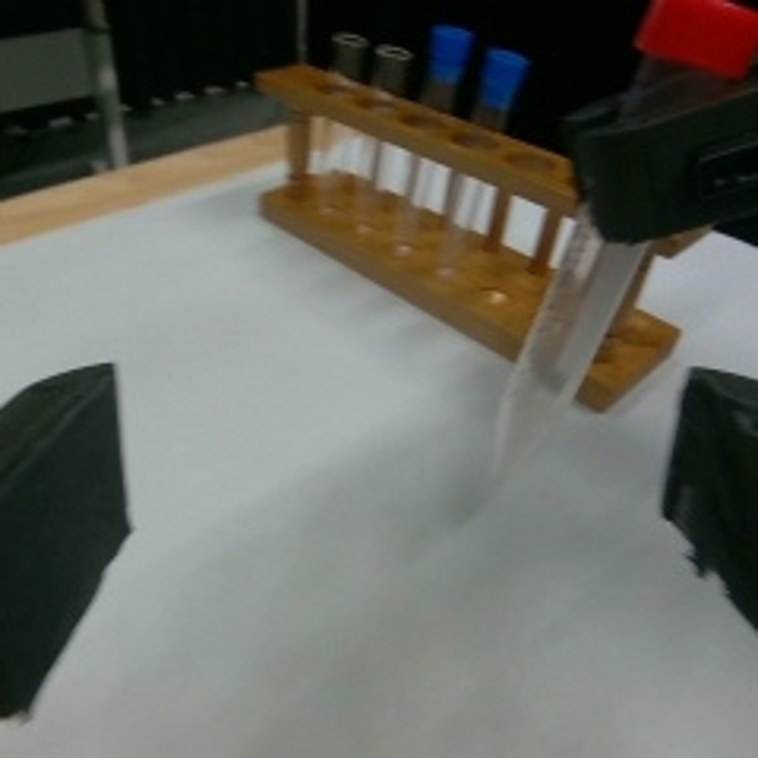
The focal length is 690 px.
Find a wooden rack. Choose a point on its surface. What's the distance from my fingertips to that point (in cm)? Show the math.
Where the fingertips would meet: pixel (395, 420), depth: about 11.2 cm
Wooden rack: pixel (481, 295), depth: about 34.5 cm
Forward = object depth - fingertip depth = 34.5 - 11.2 = 23.3 cm
Right of the fingertips: about 6.6 cm
Down from the fingertips: about -4.9 cm
Distance = sqrt(forward^2 + right^2 + down^2) = sqrt(23.3^2 + 6.6^2 + (-4.9)^2) = 24.7 cm
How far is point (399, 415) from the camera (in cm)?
29.4
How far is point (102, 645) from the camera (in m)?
0.208
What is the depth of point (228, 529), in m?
0.244
